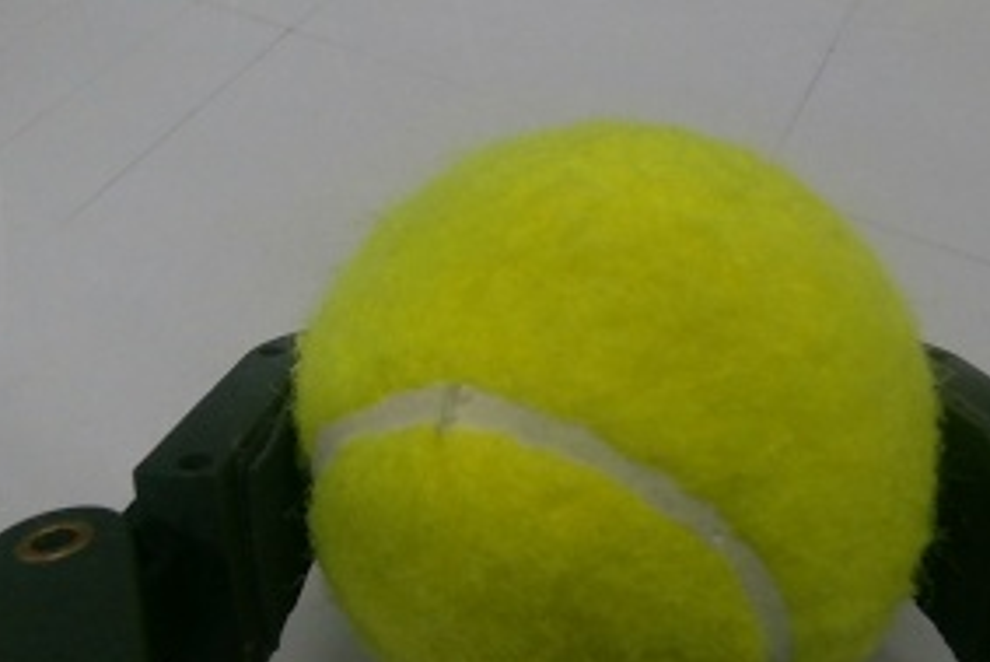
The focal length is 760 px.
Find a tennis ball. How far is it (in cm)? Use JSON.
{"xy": [617, 408], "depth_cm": 5.0}
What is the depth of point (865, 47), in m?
0.179
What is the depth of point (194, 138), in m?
0.165
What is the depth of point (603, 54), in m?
0.179
